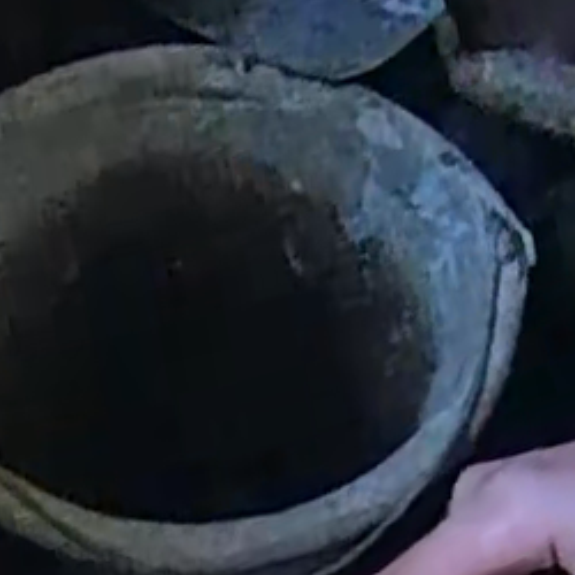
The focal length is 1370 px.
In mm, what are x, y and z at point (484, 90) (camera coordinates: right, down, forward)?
(91, -90, 635)

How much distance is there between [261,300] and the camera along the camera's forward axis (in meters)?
0.709

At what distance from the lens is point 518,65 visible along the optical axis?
63.6cm

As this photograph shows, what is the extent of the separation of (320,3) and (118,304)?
18.4 cm

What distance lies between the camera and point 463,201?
57.2 centimetres

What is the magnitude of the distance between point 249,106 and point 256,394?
0.196 meters

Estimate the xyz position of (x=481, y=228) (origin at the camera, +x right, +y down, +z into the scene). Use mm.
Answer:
(79, -24, 558)

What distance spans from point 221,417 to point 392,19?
0.819 ft

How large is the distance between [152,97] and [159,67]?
0.013m

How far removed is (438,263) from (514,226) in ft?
0.171

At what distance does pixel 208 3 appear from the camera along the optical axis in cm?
61.9

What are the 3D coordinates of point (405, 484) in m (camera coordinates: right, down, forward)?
(0.042, 0.070, 0.485)

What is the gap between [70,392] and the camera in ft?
2.348

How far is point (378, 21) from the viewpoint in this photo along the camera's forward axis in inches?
23.92

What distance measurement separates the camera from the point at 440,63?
0.624 m

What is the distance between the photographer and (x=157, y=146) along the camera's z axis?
62.2 cm

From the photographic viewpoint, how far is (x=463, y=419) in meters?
0.500

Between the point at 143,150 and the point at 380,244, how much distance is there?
11.6cm
